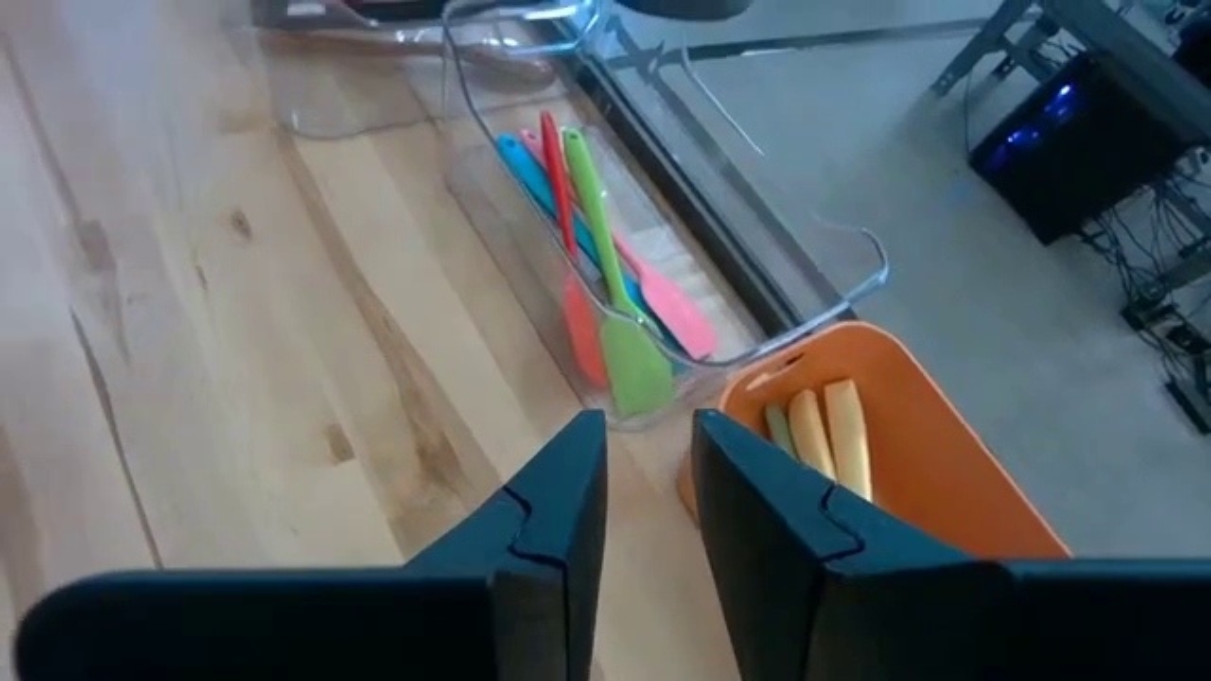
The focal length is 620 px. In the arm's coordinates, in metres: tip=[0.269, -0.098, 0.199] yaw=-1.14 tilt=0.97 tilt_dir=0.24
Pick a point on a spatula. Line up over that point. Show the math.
Spatula: pixel (636, 366)
Where the gripper would land: (498, 621)
Gap right in the image ≈ 0.067 m
Gap up in the image ≈ 0.143 m
Image right, in the arm's axes = (cos(yaw), sin(yaw)) = (cos(-1.14), sin(-1.14)) = (0.418, -0.909)
Image up, in the arm's axes = (-sin(yaw), cos(yaw)) = (0.909, 0.418)
Move = gap right × image right + gap up × image up = 0.067 × (0.418, -0.909) + 0.143 × (0.909, 0.418) = (0.158, -0.001) m
New position = tip + move = (0.269, -0.098) + (0.158, -0.001) = (0.427, -0.099) m
Length of the move = √(0.158² + (-0.001)²) = 0.158 m
Already lined up (within 0.02 m)? 0.158 ≥ 0.02, so no
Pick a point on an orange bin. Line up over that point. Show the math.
Orange bin: pixel (948, 490)
Where the gripper would land: (498, 621)
Gap right in the image ≈ 0.241 m
Gap up in the image ≈ 0.073 m
Image right, in the arm's axes = (cos(yaw), sin(yaw)) = (cos(-1.14), sin(-1.14)) = (0.418, -0.909)
Image up, in the arm's axes = (-sin(yaw), cos(yaw)) = (0.909, 0.418)
Move = gap right × image right + gap up × image up = 0.241 × (0.418, -0.909) + 0.073 × (0.909, 0.418) = (0.167, -0.189) m
New position = tip + move = (0.269, -0.098) + (0.167, -0.189) = (0.436, -0.287) m
Length of the move = √(0.167² + (-0.189)²) = 0.252 m
Already lined up (within 0.02 m)? 0.252 ≥ 0.02, so no
